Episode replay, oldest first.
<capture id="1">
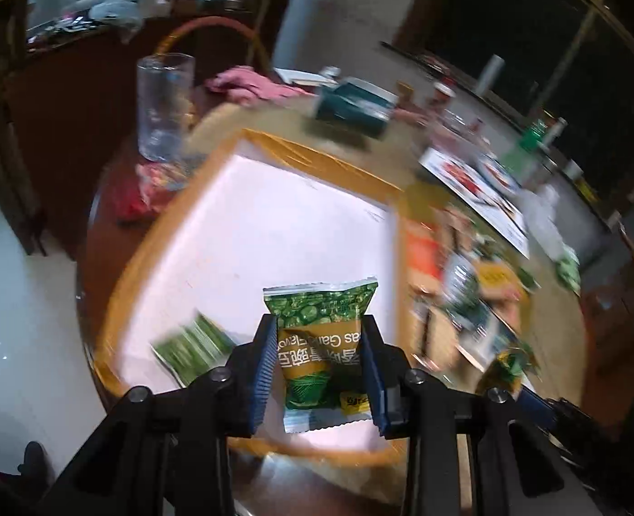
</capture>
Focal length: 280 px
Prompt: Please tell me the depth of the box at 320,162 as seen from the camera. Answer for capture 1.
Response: It's about 333 millimeters away.

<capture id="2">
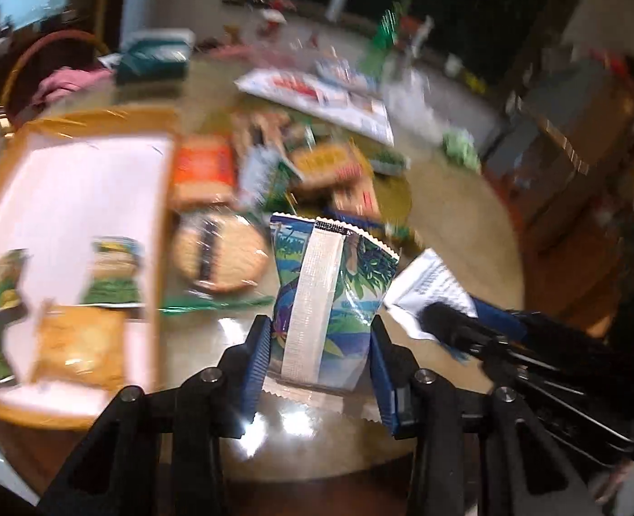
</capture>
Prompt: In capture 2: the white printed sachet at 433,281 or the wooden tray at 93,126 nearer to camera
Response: The white printed sachet, it seems.

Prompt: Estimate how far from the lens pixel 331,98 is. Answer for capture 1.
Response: Around 426 millimeters.

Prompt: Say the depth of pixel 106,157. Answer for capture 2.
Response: I'd estimate 229 millimeters.

